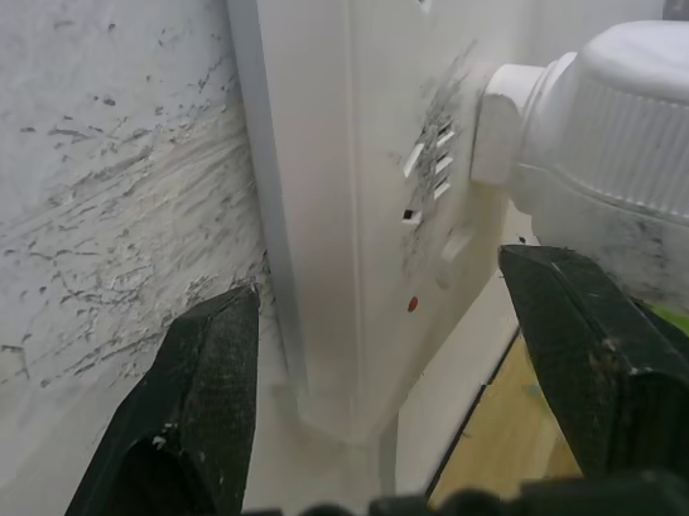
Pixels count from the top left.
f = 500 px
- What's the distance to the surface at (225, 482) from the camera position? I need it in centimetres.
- 7.2 centimetres, roughly.
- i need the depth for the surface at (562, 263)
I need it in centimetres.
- Estimated at 8.2 centimetres.
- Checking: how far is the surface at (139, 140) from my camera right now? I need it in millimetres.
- That's 83 millimetres.
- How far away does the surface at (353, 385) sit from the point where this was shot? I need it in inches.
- 4.9 inches, roughly.
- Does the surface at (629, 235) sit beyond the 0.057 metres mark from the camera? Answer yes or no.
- Yes
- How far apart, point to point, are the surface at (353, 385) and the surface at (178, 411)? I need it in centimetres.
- Roughly 6.6 centimetres.
